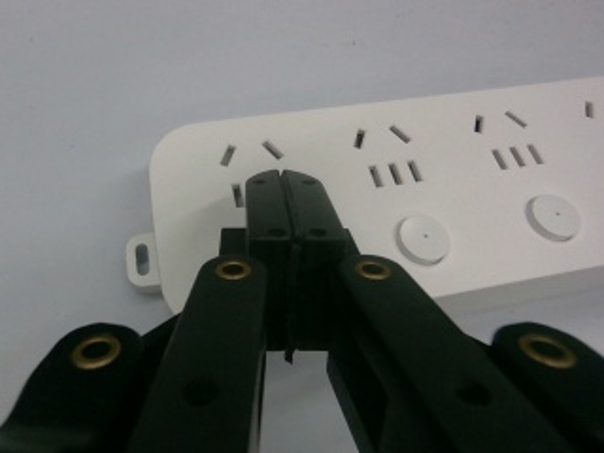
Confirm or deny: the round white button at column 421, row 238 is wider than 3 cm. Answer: no
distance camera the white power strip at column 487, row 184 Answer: 12.6 cm or so.
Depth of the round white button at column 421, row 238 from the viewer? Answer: It's 11.5 cm away.
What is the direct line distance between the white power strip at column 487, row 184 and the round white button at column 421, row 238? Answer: Around 3.2 cm, point to point.
